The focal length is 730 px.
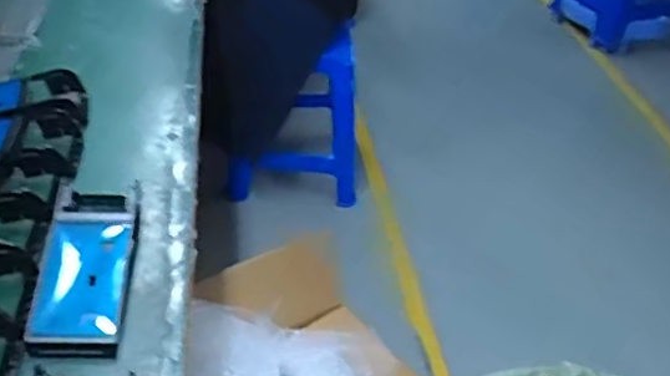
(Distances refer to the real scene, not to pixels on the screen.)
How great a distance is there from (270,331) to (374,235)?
827 millimetres

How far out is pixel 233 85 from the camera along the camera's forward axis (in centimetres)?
194.9

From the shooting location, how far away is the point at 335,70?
1895mm

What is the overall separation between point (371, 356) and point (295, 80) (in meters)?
0.982

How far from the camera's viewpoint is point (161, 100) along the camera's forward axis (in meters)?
1.010

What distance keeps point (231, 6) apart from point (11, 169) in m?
1.104

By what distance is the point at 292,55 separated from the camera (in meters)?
1.938

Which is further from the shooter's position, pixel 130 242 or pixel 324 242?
pixel 324 242

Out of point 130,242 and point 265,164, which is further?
point 265,164

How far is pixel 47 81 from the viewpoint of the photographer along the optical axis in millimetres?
928

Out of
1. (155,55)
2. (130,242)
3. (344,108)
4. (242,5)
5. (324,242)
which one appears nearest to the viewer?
(130,242)

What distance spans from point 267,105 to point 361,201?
0.371 meters

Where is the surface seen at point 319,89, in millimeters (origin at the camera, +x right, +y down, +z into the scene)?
(-43, -271, 1997)

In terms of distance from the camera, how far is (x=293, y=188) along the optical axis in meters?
2.028

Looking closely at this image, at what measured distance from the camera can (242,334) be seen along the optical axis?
1.127 meters

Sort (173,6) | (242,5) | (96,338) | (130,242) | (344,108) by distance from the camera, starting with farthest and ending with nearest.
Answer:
1. (344,108)
2. (242,5)
3. (173,6)
4. (130,242)
5. (96,338)

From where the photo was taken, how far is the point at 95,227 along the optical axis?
0.712 m

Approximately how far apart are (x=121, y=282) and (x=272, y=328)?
0.580 metres

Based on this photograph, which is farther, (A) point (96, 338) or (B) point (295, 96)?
(B) point (295, 96)

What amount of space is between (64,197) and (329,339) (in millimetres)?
591

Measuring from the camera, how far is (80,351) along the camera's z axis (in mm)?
615

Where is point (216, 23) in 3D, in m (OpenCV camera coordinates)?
(-0.303, -0.422, 1.831)

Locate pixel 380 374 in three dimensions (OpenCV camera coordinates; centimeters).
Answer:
(7.0, 29.4, 119.3)
